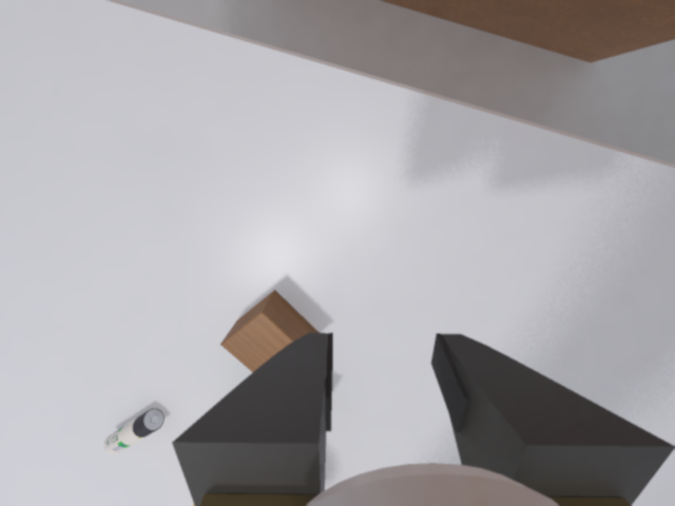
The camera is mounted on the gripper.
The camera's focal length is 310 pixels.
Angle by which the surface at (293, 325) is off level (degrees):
90 deg
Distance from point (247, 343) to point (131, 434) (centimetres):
18.9 centimeters
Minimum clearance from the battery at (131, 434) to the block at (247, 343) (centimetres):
14.7 centimeters
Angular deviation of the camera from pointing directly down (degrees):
24 deg
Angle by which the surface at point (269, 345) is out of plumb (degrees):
90 deg
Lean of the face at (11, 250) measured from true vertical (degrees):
90 deg
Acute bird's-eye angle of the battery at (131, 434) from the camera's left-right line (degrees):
38 deg
